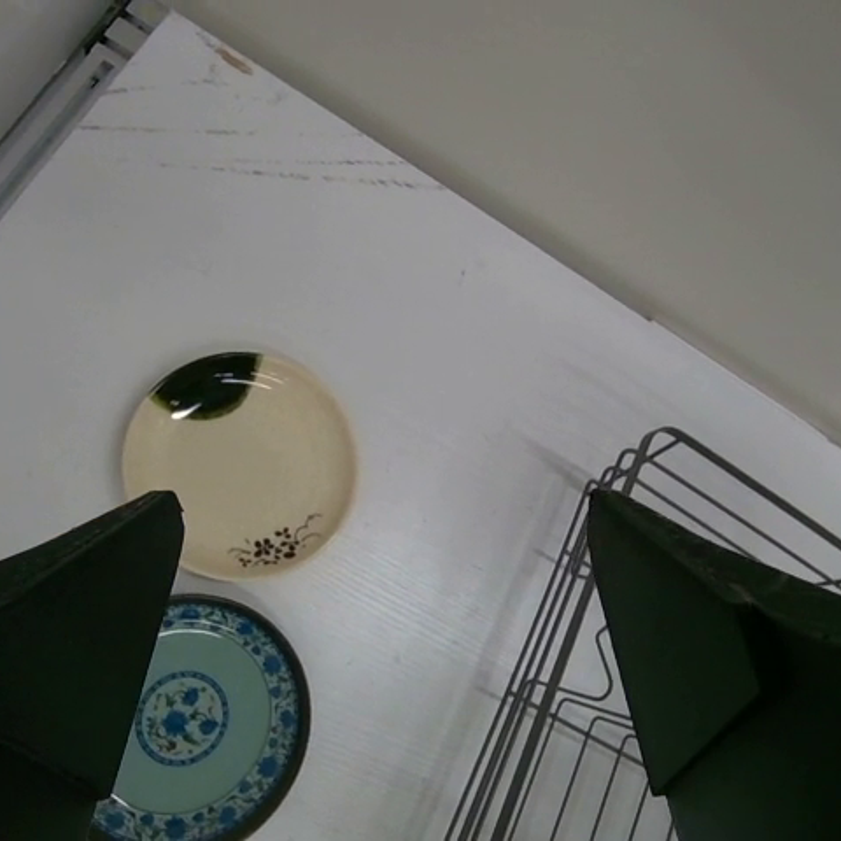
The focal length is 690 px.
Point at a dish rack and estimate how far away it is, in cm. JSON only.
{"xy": [559, 775], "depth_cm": 48.8}
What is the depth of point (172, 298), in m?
0.467
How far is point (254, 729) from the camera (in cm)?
42.1
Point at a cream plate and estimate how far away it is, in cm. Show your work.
Location: (239, 433)
Opposite edges: (171, 372), (314, 552)
Span in pixels = √((314 - 171)² + (552 - 372)²) = 230 px
Real span ≈ 15.0 cm
Distance from the camera = focal length × real span / span in pixels = 690 × 15.0 / 230 = 45.0 cm
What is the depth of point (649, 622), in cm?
10.9
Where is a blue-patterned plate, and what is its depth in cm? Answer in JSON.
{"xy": [212, 761], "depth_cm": 41.0}
